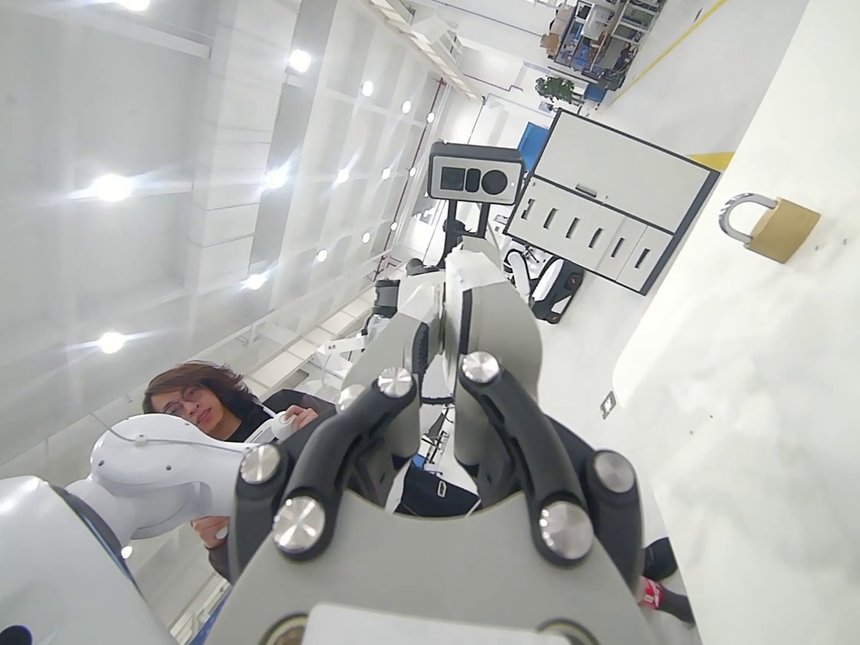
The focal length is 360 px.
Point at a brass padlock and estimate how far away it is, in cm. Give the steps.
Location: (787, 224)
Edges: (754, 251), (776, 199)
Apparent span = sqrt((776 - 754)^2 + (251 - 199)^2) = 56 px
Physical span: about 4.2 cm
Distance = focal length * physical span / apparent span = 360 * 4.2 / 56 = 27.0 cm
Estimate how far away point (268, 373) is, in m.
5.93
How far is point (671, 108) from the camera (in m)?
3.17
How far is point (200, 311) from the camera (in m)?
4.53
